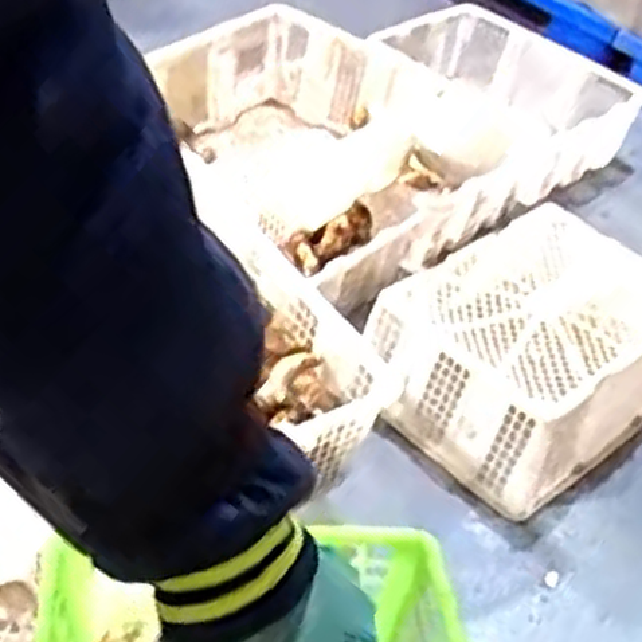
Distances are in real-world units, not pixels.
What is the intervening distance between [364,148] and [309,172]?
13.0 centimetres

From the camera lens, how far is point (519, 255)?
1.45 meters

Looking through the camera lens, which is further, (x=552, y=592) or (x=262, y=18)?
(x=262, y=18)

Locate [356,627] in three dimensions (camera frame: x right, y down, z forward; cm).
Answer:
(1.5, 13.3, 42.8)

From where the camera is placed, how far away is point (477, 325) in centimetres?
136.0

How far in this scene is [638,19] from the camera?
1.98 metres

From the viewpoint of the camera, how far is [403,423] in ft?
4.50

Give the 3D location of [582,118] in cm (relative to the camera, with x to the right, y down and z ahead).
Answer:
(49.7, -38.6, 193.3)

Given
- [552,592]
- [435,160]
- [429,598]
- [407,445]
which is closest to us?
[429,598]

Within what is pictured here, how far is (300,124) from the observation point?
1.62m

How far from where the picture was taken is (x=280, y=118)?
1.65m

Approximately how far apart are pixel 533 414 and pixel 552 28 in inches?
47.53

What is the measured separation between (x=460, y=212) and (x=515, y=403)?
1.587 feet

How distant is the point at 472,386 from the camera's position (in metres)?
1.27

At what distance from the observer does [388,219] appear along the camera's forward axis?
1482 mm

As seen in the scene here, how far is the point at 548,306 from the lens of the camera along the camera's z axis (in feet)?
4.51

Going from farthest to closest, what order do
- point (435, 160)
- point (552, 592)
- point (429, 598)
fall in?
point (435, 160), point (552, 592), point (429, 598)

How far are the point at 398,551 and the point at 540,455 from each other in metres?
0.72

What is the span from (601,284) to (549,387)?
0.795 ft

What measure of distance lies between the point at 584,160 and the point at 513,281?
62.2 cm

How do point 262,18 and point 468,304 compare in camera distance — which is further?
point 262,18

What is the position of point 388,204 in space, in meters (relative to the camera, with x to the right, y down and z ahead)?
(0.101, -0.174, 1.494)

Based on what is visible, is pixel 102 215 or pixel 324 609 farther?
pixel 324 609
